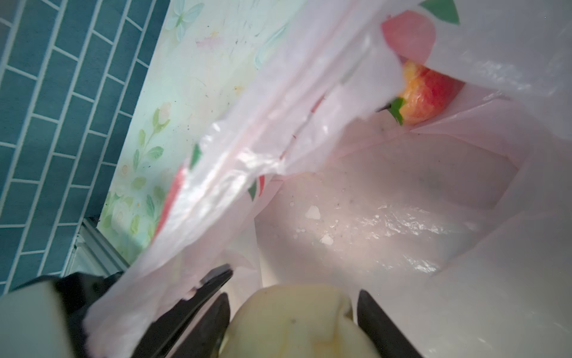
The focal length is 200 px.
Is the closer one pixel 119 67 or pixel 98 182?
pixel 119 67

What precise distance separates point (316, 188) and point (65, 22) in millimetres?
553

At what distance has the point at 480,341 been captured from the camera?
179mm

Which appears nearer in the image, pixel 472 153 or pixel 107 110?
pixel 472 153

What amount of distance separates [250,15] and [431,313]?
0.467m

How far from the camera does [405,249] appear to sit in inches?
8.31

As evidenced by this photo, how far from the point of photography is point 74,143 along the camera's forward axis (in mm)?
443

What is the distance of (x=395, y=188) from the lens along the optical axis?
221mm

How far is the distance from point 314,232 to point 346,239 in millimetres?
39

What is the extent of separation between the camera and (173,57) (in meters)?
0.426

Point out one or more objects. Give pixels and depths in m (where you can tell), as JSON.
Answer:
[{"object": "cream fruit", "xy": [297, 325]}, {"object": "red apple", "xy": [423, 93], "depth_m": 0.177}]

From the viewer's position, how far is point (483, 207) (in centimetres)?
18.9

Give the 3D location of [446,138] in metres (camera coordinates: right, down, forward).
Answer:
(0.160, -0.046, 0.207)

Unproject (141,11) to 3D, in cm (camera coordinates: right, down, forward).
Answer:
(-34.3, -37.7, 46.4)

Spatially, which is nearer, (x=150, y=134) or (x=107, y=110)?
(x=150, y=134)

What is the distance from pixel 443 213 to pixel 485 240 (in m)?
0.038

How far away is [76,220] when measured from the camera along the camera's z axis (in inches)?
19.25

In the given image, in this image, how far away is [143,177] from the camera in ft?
1.384
